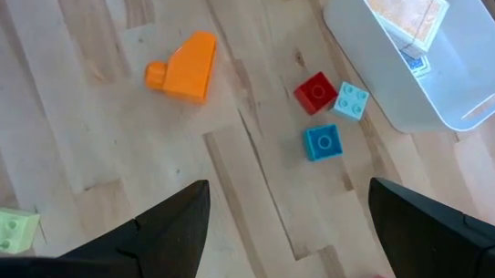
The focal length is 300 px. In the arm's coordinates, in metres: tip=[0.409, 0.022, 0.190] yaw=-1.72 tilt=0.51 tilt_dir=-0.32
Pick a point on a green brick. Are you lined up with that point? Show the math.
Green brick: pixel (9, 227)
Where the gripper would land: (259, 189)
Error right in the image ≈ -0.213 m
Error up in the image ≈ -0.033 m
Image right, in the arm's axes = (cos(yaw), sin(yaw)) = (cos(-1.72), sin(-1.72)) = (-0.149, -0.989)
Image up, in the arm's axes = (-sin(yaw), cos(yaw)) = (0.989, -0.149)
Move = error right × image right + error up × image up = -0.213 × (-0.149, -0.989) + (-0.033) × (0.989, -0.149) = (-0.001, 0.216) m
New position = tip + move = (0.409, 0.022) + (-0.001, 0.216) = (0.408, 0.238) m
Length of the move = √((-0.001)² + 0.216²) = 0.216 m
Lined up (within 0.02 m)? 0.216 ≥ 0.02, so no
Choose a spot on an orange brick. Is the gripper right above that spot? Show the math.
Orange brick: pixel (180, 77)
Where the gripper would land: (259, 189)
Error right in the image ≈ -0.078 m
Error up in the image ≈ 0.102 m
Image right, in the arm's axes = (cos(yaw), sin(yaw)) = (cos(-1.72), sin(-1.72)) = (-0.149, -0.989)
Image up, in the arm's axes = (-sin(yaw), cos(yaw)) = (0.989, -0.149)
Move = error right × image right + error up × image up = -0.078 × (-0.149, -0.989) + 0.102 × (0.989, -0.149) = (0.112, 0.062) m
New position = tip + move = (0.409, 0.022) + (0.112, 0.062) = (0.521, 0.084) m
Length of the move = √(0.112² + 0.062²) = 0.128 m
Lined up (within 0.02 m)? 0.128 ≥ 0.02, so no
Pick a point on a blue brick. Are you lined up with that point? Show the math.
Blue brick: pixel (323, 146)
Where the gripper would land: (259, 189)
Error right in the image ≈ 0.063 m
Error up in the image ≈ 0.044 m
Image right, in the arm's axes = (cos(yaw), sin(yaw)) = (cos(-1.72), sin(-1.72)) = (-0.149, -0.989)
Image up, in the arm's axes = (-sin(yaw), cos(yaw)) = (0.989, -0.149)
Move = error right × image right + error up × image up = 0.063 × (-0.149, -0.989) + 0.044 × (0.989, -0.149) = (0.034, -0.069) m
New position = tip + move = (0.409, 0.022) + (0.034, -0.069) = (0.443, -0.047) m
Length of the move = √(0.034² + (-0.069)²) = 0.077 m
Lined up (within 0.02 m)? 0.077 ≥ 0.02, so no
